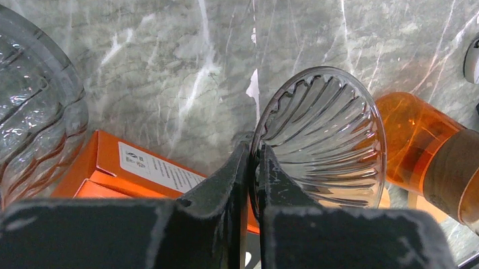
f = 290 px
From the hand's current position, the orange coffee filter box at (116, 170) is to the left.
